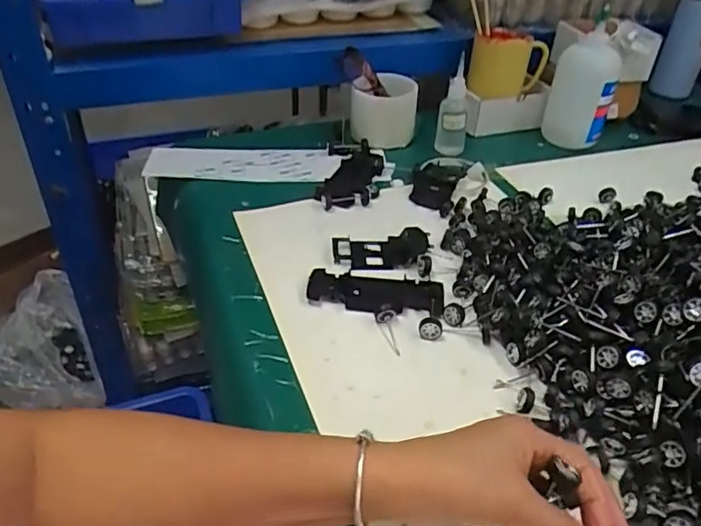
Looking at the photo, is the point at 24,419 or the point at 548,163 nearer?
the point at 24,419

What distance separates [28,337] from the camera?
117.0cm

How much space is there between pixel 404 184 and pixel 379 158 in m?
0.05

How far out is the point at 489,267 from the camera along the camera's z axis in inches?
21.99

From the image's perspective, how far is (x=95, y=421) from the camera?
13.35 inches

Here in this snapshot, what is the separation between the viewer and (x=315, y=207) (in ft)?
2.17

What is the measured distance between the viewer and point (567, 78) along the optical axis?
2.524 feet

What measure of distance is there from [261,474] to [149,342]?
0.75m

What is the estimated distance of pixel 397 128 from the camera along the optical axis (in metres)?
0.75

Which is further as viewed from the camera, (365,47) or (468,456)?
(365,47)

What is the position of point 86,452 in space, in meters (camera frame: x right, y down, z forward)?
(-0.146, 0.105, 0.325)

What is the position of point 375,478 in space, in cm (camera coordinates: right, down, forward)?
(1.4, 12.0, 32.6)

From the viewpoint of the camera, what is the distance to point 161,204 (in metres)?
0.76

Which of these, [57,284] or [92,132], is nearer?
[57,284]

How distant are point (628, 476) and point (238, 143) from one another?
0.60m

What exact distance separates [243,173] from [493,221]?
0.32m

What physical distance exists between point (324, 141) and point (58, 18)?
13.60 inches

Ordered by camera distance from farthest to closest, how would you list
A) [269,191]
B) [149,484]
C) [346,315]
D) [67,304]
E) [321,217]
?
1. [67,304]
2. [269,191]
3. [321,217]
4. [346,315]
5. [149,484]

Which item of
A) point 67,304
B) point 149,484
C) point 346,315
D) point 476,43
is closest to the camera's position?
point 149,484

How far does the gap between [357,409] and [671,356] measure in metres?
0.23

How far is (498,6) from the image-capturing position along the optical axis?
2.685ft

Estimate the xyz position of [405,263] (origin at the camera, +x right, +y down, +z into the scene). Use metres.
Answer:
(0.054, 0.000, 0.573)

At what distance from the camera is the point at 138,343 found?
101.9 cm
